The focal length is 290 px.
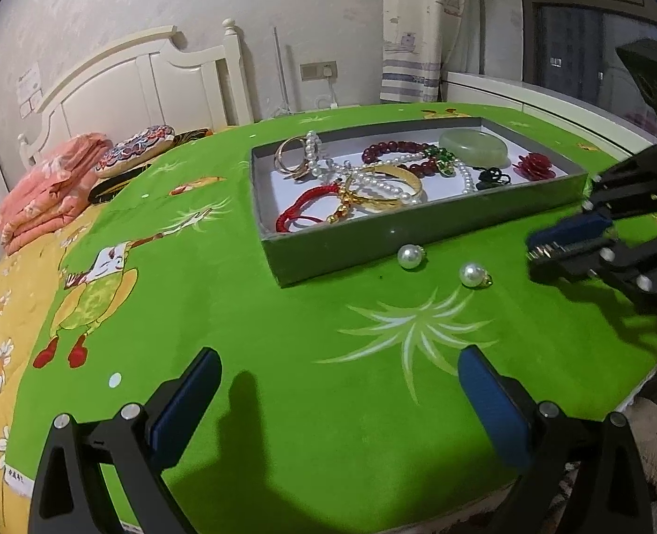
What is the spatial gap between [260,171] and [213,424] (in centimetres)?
23.0

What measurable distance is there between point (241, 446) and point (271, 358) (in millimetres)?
44

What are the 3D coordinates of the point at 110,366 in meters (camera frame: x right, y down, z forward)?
(-0.131, 0.058, 0.128)

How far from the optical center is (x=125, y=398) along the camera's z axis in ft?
0.369

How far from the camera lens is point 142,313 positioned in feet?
0.517

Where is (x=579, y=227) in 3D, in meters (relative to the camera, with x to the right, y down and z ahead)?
(0.145, -0.023, 0.119)

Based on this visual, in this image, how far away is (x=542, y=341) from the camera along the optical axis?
0.109 metres

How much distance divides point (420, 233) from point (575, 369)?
0.116m

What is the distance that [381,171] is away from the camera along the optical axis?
23.1 cm

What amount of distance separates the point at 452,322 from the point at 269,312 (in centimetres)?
9.3

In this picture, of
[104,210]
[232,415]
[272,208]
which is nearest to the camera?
[232,415]

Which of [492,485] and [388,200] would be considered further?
[388,200]

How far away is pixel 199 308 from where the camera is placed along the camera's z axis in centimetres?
15.5

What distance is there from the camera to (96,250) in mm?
227

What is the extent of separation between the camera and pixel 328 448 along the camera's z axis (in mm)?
94

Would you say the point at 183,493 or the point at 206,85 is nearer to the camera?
the point at 183,493

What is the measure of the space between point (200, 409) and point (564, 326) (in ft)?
0.568

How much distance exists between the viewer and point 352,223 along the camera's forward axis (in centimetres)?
14.4

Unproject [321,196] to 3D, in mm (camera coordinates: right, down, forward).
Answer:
(-6, -56, 226)

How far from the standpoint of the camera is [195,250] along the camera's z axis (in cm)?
20.0

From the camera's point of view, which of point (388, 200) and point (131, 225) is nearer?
point (388, 200)

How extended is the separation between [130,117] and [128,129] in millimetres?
63

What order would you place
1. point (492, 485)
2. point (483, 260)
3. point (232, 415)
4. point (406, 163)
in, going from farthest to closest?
point (406, 163) → point (483, 260) → point (232, 415) → point (492, 485)
